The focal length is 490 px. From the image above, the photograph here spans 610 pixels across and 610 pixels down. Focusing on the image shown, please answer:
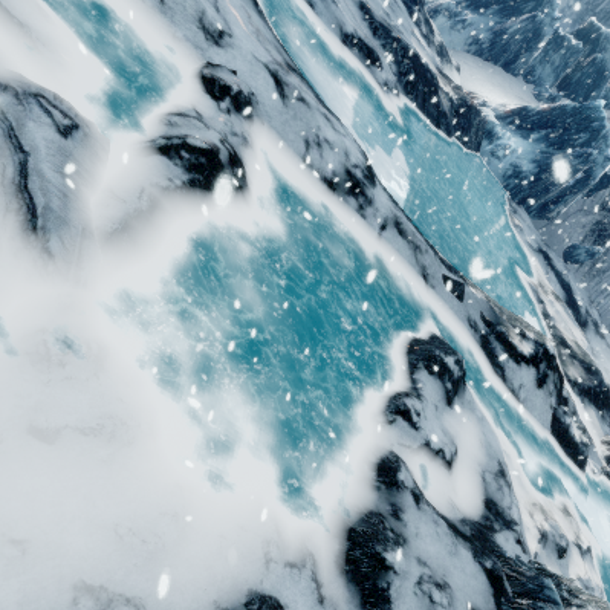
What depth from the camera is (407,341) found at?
26.2 feet

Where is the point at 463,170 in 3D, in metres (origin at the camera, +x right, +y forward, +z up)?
(7.08, 22.88, 5.85)

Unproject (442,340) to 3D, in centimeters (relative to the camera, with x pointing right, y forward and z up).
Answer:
(244, 872, -67)

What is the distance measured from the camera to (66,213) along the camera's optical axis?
406 cm

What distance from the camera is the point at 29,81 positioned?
4637mm

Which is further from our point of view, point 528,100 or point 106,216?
point 528,100

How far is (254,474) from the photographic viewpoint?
4.34 meters

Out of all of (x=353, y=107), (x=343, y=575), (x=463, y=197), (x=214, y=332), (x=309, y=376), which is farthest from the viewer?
(x=463, y=197)

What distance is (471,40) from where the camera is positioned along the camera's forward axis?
124 feet

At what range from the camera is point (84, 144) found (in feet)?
15.3

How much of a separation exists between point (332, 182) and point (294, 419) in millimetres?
4828

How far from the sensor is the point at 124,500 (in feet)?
10.6

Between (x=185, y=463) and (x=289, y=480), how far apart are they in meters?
1.30

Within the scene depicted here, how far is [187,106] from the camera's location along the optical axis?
6565mm

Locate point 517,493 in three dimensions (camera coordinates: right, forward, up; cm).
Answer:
(371, 830, -332)

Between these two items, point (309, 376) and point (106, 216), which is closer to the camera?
point (106, 216)

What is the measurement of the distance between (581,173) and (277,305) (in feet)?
98.7

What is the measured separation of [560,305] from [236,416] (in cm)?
2013

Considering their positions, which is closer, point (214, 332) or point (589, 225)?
point (214, 332)

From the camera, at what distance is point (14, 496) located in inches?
110

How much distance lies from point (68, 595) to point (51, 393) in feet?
4.23

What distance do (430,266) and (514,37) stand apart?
35413 millimetres

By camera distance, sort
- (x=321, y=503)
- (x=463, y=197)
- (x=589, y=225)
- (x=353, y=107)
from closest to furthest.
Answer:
(x=321, y=503)
(x=353, y=107)
(x=463, y=197)
(x=589, y=225)
